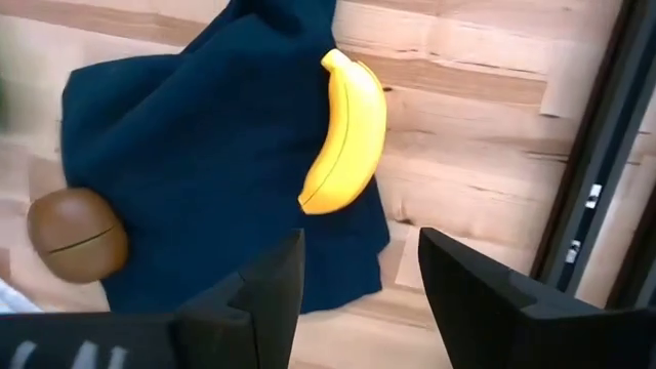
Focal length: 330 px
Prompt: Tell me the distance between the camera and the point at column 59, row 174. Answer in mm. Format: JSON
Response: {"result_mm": 251}

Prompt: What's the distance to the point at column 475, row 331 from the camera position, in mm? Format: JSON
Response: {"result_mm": 72}

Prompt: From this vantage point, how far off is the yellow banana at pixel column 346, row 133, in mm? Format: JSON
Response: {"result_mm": 187}

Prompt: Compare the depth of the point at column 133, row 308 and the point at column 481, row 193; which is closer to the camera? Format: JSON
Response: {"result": "point at column 481, row 193"}

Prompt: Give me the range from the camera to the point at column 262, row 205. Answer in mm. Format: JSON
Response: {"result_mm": 227}

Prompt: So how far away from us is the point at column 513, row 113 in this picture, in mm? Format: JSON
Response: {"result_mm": 205}

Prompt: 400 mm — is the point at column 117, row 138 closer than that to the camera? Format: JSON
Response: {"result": true}

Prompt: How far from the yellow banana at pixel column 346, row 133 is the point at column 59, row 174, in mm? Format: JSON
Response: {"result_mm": 227}

